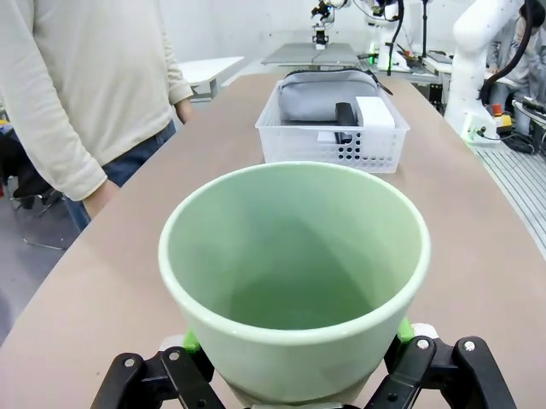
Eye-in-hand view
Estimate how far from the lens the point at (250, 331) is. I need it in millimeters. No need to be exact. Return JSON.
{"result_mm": 66}

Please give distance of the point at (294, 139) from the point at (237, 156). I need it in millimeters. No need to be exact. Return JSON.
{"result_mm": 127}

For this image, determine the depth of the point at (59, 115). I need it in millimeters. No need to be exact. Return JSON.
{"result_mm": 401}

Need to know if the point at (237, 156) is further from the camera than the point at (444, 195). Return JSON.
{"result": true}

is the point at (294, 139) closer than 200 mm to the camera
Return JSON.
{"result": false}

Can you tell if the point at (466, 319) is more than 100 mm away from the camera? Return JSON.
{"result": true}

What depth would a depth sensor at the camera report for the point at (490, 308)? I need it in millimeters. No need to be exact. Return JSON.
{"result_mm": 239}

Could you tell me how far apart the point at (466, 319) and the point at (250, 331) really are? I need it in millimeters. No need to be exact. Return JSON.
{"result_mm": 252}

